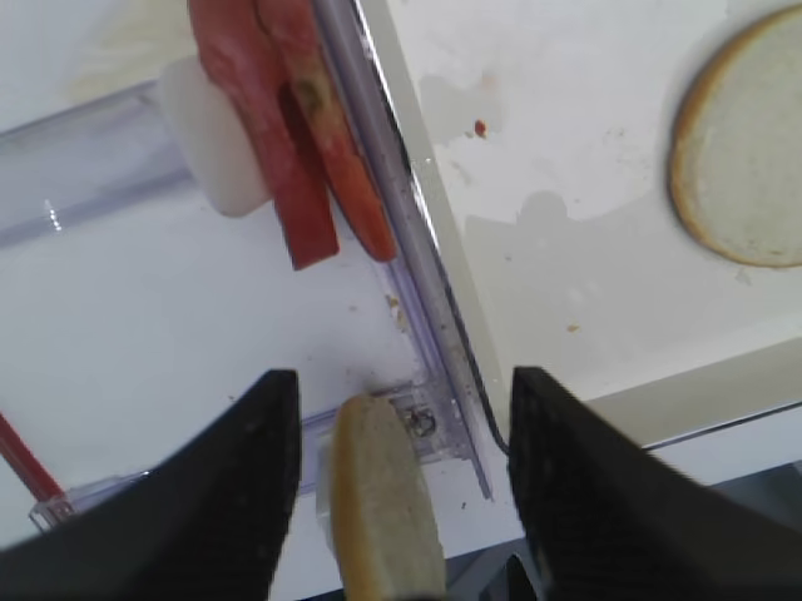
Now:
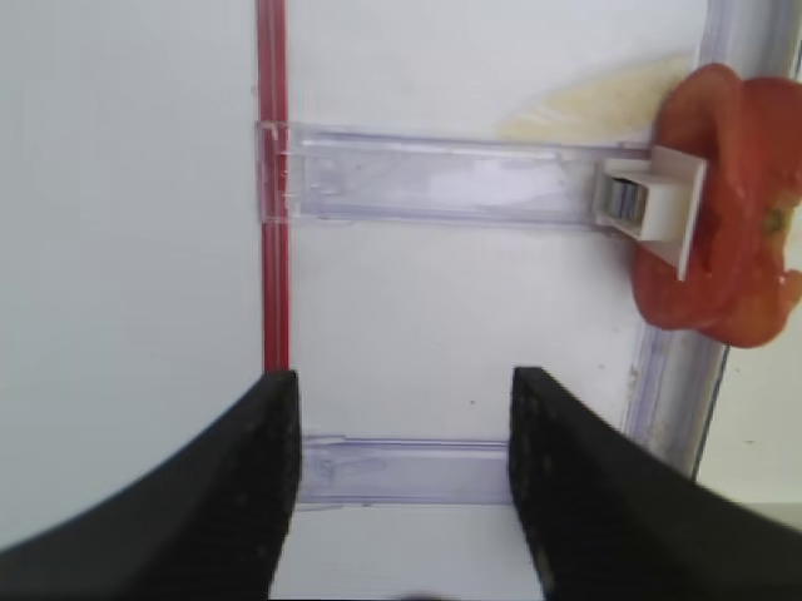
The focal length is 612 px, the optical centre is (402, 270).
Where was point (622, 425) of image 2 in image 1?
[418, 361]
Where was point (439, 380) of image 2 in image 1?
[180, 387]
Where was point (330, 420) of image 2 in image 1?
[93, 467]
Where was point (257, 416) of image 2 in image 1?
on the gripper
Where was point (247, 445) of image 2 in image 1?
on the gripper
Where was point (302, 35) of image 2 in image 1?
out of view
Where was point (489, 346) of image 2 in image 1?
[211, 334]
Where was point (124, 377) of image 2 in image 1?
out of view
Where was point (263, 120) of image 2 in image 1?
out of view
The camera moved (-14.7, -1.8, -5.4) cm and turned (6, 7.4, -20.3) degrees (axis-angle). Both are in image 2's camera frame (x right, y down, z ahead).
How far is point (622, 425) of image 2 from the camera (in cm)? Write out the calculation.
Match in image 1: (418, 361)
Lens distortion: small
With the camera's turn undone = (418, 361) rotated by (-6, -7.4, 20.3) degrees = (295, 413)
Shift in x = 295 - 622 = -327 px
Pixels from centre = 295 - 402 = -107 px
Depth = (focal length * move right - pixels from centre * move ahead) / shift = (612 * (-14.7) - (-107) * (-5.4)) / (-327) = (-8996.4 - 577.8) / (-327) = -9574.2 / (-327) = 29.3 cm
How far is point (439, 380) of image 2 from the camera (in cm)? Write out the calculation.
Match in image 1: (180, 387)
Lens distortion: small
With the camera's turn undone = (180, 387) rotated by (-6, -7.4, 20.3) degrees = (40, 356)
Shift in x = 40 - 439 = -399 px
Pixels from centre = 40 - 402 = -362 px
Depth = (focal length * move right - pixels from centre * move ahead) / shift = (612 * (-14.7) - (-362) * (-5.4)) / (-399) = (-8996.4 - 1954.8) / (-399) = -10951.2 / (-399) = 27.4 cm
